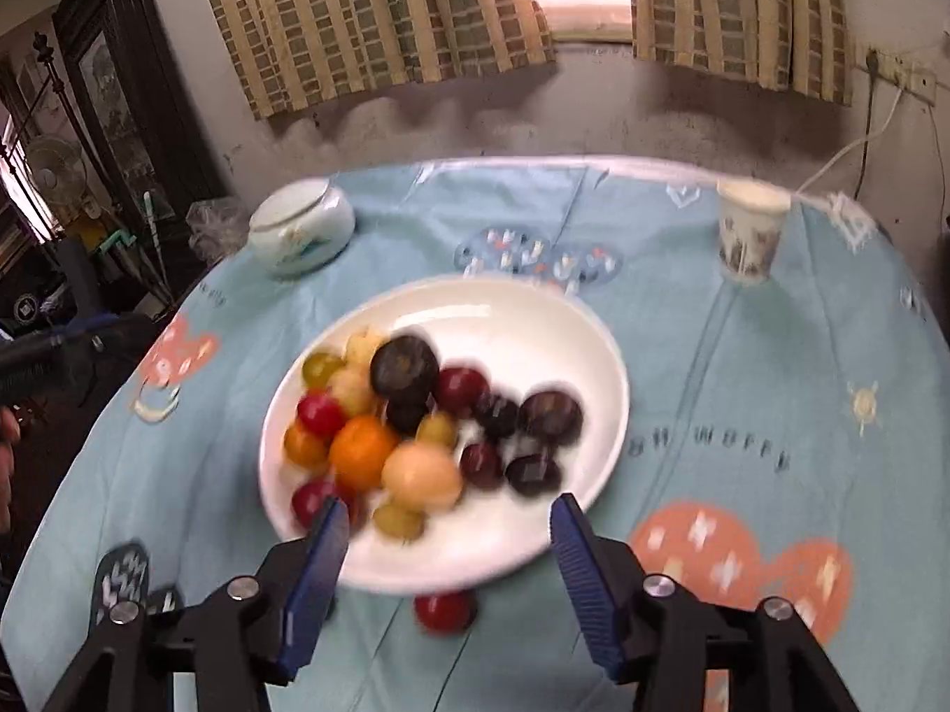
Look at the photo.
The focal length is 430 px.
Q: To make 'the paper cup is ___ the camera than the pale lidded jar' true, which would you put in the blank, closer to or farther from?
A: closer to
Q: Were this image turned on its side clockwise, would the red fruit at (444, 610) be shown below or above the pale lidded jar?
A: below
Q: Suppose I mirror this picture across its horizontal axis. Would the paper cup then appear on the right or left?
A: right
Q: To swap the places of the pale lidded jar and the red fruit at (444, 610), which way in the image must the red fruit at (444, 610) move, left or right?
A: left
Q: Does moving the big dark fruit at (402, 366) rightward, as the camera sees it, eat into the gap between it and the paper cup?
A: yes
Q: Compared with the big dark fruit at (402, 366), does the pale lidded jar need the focus ring turned more toward infinity?
A: yes
